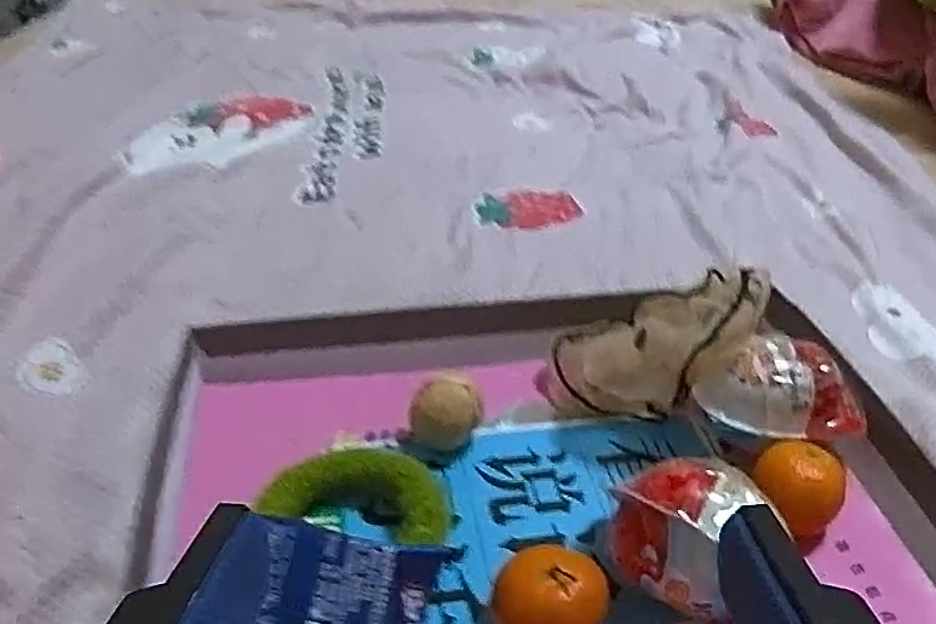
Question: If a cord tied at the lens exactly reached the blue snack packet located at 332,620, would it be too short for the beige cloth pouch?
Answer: Yes

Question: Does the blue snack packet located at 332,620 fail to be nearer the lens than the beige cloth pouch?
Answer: No

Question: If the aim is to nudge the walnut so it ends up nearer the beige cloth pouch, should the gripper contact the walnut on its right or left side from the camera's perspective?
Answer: Left

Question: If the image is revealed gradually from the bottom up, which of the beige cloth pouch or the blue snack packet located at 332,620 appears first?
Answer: The blue snack packet

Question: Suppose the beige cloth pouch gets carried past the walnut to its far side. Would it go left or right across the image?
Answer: Left

